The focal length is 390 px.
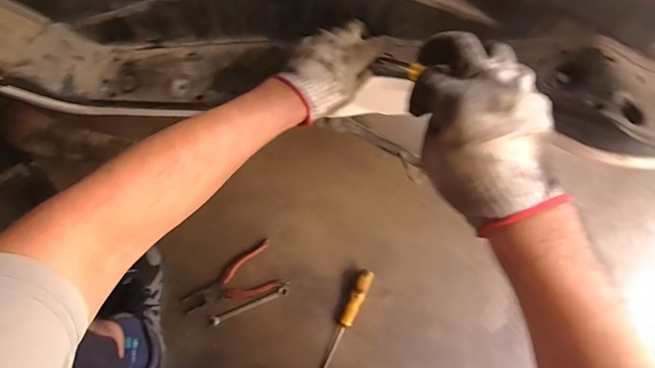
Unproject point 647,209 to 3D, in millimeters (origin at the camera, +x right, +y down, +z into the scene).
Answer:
(734, 58, 891)

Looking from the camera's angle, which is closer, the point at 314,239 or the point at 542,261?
the point at 542,261

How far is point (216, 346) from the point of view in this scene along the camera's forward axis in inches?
28.81

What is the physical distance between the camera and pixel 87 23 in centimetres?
54.3

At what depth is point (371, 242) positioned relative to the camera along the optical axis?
0.807 metres

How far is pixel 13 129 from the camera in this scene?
2.665 feet

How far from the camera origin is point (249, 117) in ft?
1.218

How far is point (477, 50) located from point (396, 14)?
0.724 ft

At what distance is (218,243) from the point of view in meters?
0.789

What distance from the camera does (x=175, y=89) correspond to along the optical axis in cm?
55.3

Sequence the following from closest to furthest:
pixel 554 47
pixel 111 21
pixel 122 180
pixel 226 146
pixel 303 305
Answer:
1. pixel 122 180
2. pixel 226 146
3. pixel 554 47
4. pixel 111 21
5. pixel 303 305

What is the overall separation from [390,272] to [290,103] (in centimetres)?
49.8

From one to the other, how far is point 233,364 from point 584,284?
65.6 centimetres

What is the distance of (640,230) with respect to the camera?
88.6 centimetres

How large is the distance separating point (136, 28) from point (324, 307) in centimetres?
57.7

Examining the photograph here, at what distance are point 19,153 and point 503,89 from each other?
0.950 meters

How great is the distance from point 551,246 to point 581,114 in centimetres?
22.8

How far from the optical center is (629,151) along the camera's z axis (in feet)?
1.316

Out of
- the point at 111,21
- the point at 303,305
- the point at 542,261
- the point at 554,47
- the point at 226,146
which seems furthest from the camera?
the point at 303,305

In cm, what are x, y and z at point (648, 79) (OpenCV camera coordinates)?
(33.7, -11.0, 40.8)

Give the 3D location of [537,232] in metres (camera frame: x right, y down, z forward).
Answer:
(0.131, 0.030, 0.242)

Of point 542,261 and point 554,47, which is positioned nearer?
point 542,261

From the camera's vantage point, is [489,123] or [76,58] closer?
[489,123]
